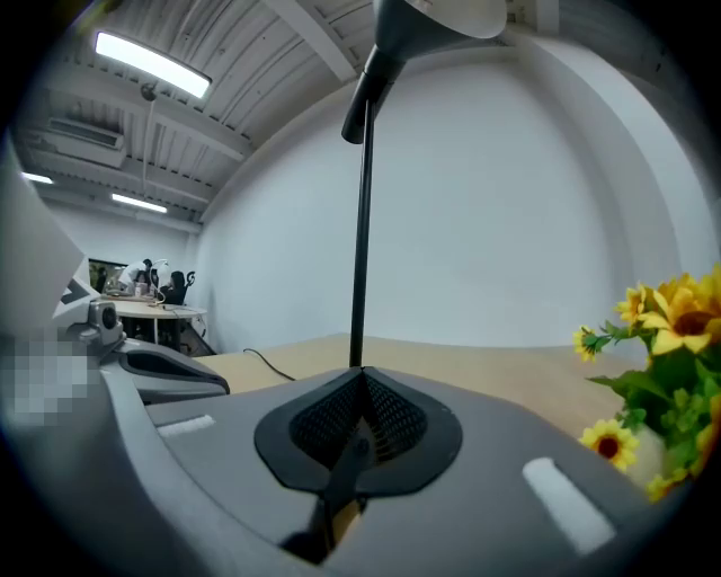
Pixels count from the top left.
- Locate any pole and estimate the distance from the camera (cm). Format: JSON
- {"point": [361, 225], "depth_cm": 15.6}
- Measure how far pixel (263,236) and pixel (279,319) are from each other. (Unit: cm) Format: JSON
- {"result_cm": 73.2}
